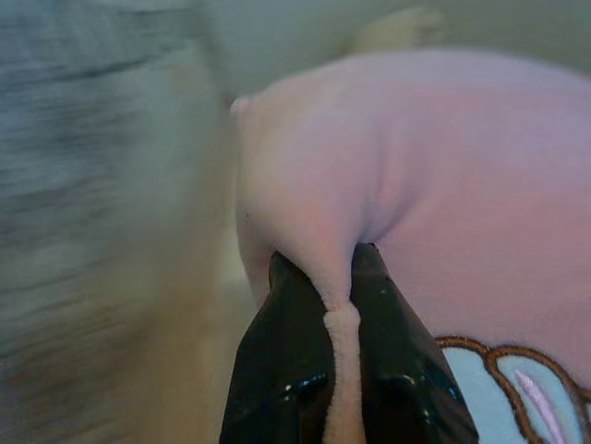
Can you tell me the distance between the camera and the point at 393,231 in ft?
0.341

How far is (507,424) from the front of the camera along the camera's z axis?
0.258 ft

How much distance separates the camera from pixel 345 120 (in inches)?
4.05

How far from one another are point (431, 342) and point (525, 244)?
60 mm

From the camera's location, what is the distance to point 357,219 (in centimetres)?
8.2

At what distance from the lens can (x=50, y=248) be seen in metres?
0.176

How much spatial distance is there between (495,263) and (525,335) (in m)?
0.019

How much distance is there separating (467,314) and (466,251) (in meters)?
0.017

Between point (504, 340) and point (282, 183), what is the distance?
2.59 inches

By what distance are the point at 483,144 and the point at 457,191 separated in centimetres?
2.2

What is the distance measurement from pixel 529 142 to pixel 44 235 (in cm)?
20.2

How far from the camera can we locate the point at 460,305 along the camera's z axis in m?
0.096

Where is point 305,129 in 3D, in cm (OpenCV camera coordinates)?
(0.2, -2.4, 9.6)

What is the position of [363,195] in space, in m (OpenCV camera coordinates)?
(0.015, -0.006, 0.087)

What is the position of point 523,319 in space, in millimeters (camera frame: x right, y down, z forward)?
(56, 24, 94)

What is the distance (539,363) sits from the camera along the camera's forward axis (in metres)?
0.086

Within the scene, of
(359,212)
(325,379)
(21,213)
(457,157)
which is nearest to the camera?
(325,379)

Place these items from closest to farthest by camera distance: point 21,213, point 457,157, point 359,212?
point 359,212 < point 457,157 < point 21,213

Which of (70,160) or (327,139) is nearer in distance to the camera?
(327,139)

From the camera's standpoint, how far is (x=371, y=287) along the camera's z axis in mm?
68

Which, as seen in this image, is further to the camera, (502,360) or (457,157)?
(457,157)

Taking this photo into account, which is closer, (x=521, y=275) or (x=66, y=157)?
(x=521, y=275)

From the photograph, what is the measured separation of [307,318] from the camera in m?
0.062
